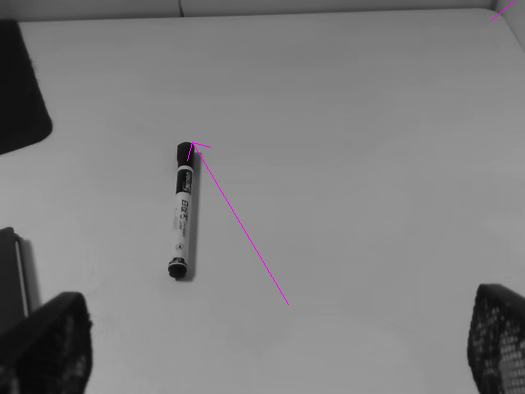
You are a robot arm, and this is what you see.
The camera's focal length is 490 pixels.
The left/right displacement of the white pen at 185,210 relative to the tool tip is seventy millimetres to the left.
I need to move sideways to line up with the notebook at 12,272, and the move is two hundred millimetres to the left.
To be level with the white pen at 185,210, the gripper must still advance two hundred ninety-six millimetres.
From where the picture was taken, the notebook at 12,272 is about three hundred ninety-five millimetres away.
